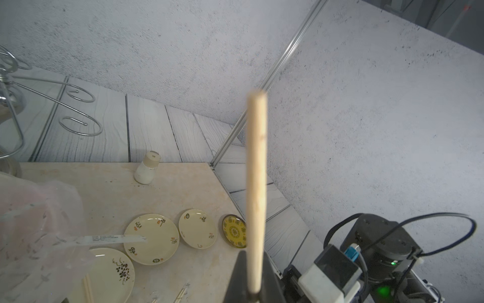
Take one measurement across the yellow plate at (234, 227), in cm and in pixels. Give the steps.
Physical span ≈ 13.1 cm
Edges: (233, 214), (234, 246)
Apparent span = √((234 − 233)² + (246 − 214)²) = 32 px
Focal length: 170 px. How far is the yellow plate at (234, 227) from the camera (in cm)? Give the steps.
Distance = focal length × physical span ÷ apparent span = 170 × 13.1 ÷ 32 = 69.6 cm
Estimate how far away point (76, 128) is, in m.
0.49
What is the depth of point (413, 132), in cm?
54.7
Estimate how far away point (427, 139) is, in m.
0.53
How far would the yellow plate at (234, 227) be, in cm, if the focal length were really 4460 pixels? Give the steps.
Distance = focal length × physical span ÷ apparent span = 4460 × 13.1 ÷ 32 = 1825.8 cm
